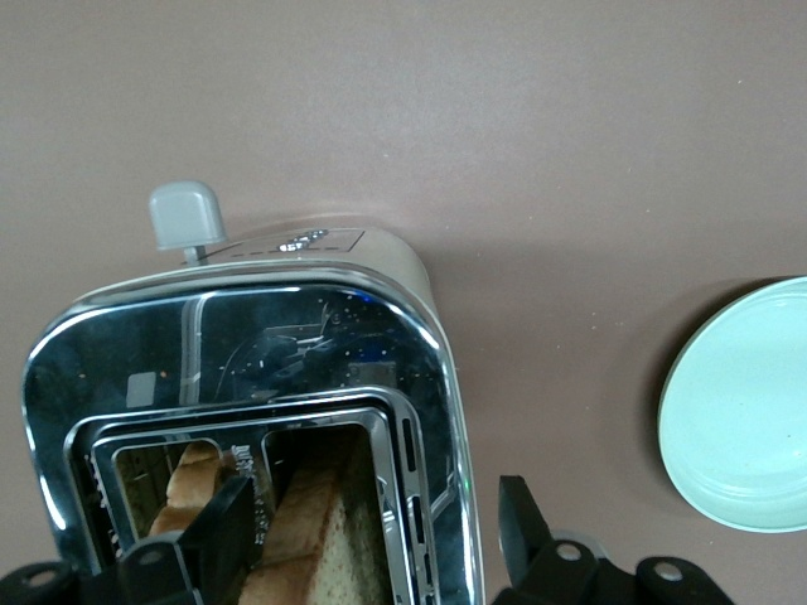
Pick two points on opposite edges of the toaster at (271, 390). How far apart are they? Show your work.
Real size ≈ 14.4 cm
Opposite edges: (25, 366), (462, 409)
Size in pixels = √((462 − 25)² + (409 − 366)²) = 439 px
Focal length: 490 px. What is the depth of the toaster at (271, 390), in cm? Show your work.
Distance = focal length × real size / size in pixels = 490 × 14.4 / 439 = 16.1 cm
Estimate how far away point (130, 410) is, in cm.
15.9
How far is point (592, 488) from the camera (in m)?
0.382
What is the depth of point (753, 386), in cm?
35.7
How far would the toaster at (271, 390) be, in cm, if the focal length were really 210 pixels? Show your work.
Distance = focal length × real size / size in pixels = 210 × 14.4 / 439 = 6.9 cm
